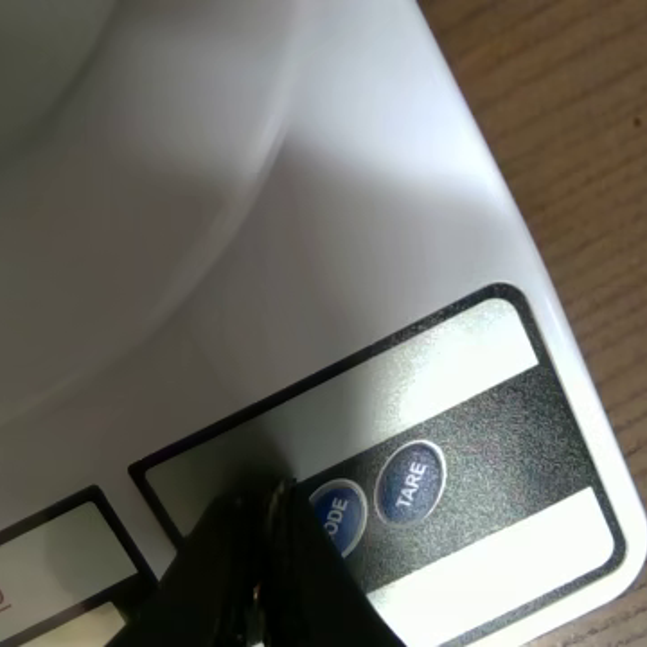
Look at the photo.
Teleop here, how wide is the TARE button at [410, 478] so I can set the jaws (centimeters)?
1.1 cm
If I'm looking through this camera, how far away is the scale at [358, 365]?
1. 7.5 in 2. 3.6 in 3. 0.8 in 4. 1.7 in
2.
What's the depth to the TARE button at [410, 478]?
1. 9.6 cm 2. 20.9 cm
1.
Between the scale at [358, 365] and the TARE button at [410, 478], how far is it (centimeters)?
2.1 cm
